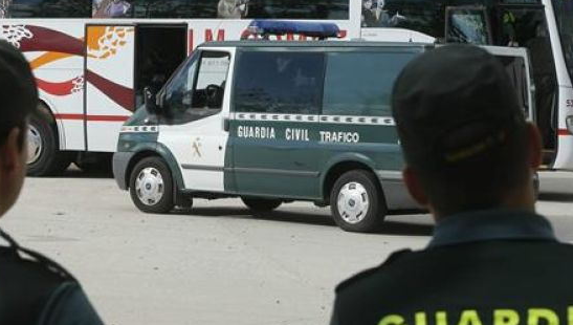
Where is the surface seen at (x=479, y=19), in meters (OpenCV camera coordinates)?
(2.63, -1.95, 22.10)

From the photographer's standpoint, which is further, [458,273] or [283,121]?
[283,121]

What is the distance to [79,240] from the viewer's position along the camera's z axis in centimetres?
1559

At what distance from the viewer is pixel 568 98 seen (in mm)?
21686

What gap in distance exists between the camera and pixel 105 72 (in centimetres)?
2398

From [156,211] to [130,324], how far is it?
8046 mm

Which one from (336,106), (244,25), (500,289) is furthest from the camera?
(244,25)

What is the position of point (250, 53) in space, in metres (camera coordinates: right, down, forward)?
(-0.39, -1.20, 17.83)

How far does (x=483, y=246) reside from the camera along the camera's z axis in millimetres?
2438

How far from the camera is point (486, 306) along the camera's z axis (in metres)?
2.38

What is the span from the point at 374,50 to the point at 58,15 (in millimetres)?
8782

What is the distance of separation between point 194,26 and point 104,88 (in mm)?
1626

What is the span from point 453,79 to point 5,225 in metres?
14.8

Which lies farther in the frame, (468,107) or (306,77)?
(306,77)

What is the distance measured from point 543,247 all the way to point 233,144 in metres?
15.3

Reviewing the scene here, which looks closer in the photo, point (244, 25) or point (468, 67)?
point (468, 67)

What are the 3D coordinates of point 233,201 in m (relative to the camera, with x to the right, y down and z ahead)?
(-0.69, 0.51, 20.88)

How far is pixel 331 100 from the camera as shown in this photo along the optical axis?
676 inches

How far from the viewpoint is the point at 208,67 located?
1812cm

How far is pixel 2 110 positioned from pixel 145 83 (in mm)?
21570

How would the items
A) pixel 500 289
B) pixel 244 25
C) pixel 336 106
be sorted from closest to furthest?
1. pixel 500 289
2. pixel 336 106
3. pixel 244 25

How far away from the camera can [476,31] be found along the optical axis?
2215 cm

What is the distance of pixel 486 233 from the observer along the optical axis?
96.3 inches
